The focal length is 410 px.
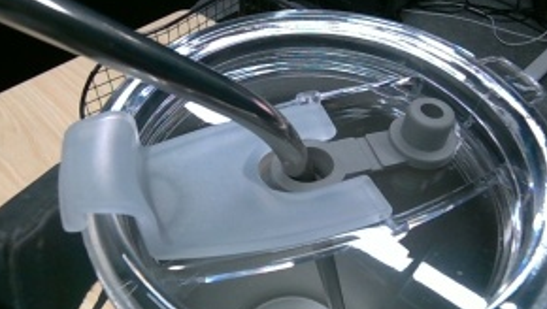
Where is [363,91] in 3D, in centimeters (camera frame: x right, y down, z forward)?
(2.3, -1.6, 10.4)

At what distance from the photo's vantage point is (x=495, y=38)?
5.834 ft

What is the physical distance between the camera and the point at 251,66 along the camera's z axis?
10.8 centimetres

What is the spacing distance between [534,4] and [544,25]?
0.105m

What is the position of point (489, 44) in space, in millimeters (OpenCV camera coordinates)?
(934, -478, 1749)

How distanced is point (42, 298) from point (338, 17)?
0.305 feet

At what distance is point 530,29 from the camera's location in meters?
1.824

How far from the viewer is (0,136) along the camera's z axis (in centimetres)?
49.0

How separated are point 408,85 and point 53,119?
1.678 ft

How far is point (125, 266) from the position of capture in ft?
0.211

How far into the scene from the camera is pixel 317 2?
1.811 meters

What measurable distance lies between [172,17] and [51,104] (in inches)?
10.03

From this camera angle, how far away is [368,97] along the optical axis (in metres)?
0.104

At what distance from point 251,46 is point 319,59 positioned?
1.8cm

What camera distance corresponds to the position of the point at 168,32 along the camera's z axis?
653 mm

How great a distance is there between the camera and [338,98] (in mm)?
103

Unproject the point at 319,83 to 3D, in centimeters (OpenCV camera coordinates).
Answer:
(1.2, -1.9, 10.7)

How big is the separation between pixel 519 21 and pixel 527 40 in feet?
0.544
